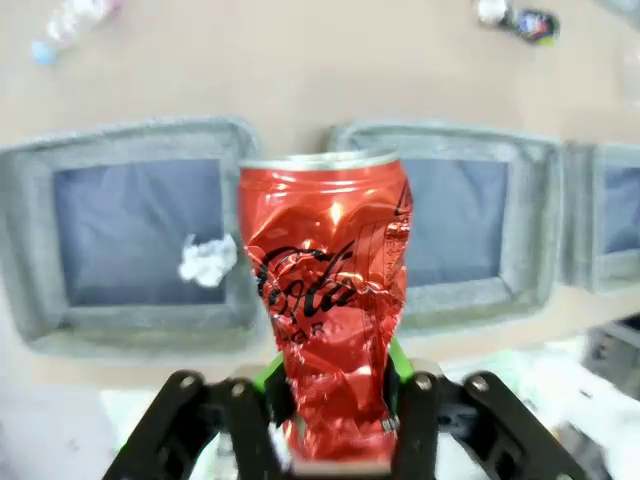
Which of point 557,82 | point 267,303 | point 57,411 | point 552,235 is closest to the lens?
point 267,303

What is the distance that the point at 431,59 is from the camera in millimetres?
379

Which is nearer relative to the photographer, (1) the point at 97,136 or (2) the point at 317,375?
(2) the point at 317,375

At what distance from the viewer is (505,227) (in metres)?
0.435

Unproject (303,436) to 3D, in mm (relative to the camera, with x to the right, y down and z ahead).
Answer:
(-7, 70, 120)

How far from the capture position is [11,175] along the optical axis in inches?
10.94

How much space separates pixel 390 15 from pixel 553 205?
0.298m

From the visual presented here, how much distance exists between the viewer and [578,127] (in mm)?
437

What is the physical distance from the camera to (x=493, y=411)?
9.1cm

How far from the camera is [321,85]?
365mm

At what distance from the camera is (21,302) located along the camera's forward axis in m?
0.297

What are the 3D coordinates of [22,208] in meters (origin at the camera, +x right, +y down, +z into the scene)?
(-0.335, -0.041, 0.306)

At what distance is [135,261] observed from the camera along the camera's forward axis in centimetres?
36.6

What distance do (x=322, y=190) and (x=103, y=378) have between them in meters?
0.456

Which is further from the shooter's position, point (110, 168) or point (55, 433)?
point (55, 433)

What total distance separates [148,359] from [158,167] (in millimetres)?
195

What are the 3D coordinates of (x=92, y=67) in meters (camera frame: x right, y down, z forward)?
(-0.255, -0.197, 0.312)

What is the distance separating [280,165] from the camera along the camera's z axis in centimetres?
9.1

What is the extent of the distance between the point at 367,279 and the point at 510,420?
0.060m

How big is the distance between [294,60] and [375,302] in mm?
330

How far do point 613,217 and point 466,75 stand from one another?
1.217 feet

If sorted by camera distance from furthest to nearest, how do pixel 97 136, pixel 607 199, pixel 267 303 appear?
pixel 607 199 > pixel 97 136 > pixel 267 303

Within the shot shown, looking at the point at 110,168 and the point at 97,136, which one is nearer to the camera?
the point at 97,136
